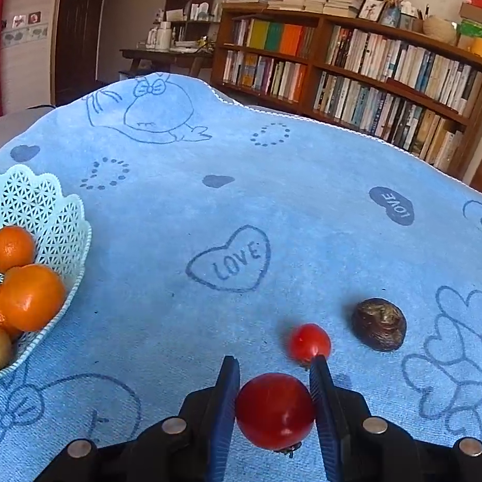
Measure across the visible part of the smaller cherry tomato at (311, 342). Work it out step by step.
Actual size: about 2.6 cm
Endpoints: (288, 354), (327, 334)
Apparent size = sqrt((327 - 288)^2 + (354 - 334)^2) = 44 px
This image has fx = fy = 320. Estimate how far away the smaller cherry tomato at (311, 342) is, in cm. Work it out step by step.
Distance from the camera = focal length * actual size / apparent size = 320 * 2.6 / 44 = 18.9 cm
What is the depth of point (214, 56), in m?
1.662
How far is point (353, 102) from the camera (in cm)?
127.0
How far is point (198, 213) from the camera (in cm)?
28.2
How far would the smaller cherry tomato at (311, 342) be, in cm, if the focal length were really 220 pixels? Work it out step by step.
Distance from the camera = focal length * actual size / apparent size = 220 * 2.6 / 44 = 13.0 cm
